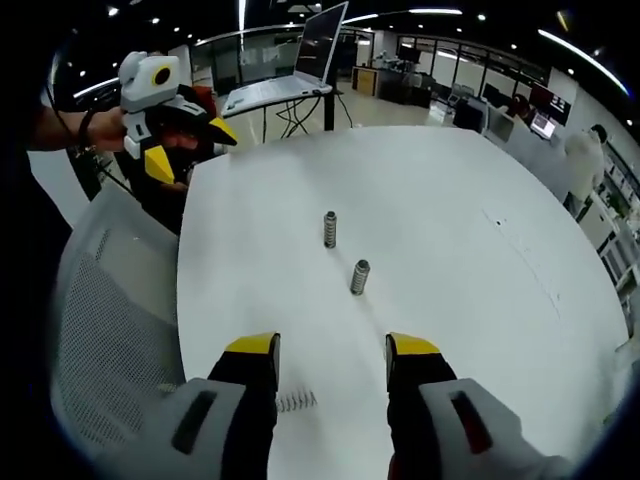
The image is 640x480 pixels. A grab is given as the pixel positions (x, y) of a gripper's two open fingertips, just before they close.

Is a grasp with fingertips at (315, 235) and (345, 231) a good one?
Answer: Yes

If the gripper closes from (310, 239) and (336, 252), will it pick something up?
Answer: No

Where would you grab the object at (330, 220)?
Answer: [[313, 238], [345, 224]]

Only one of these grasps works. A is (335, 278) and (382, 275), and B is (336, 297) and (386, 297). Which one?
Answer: A

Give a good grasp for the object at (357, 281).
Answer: [[333, 279], [385, 281]]

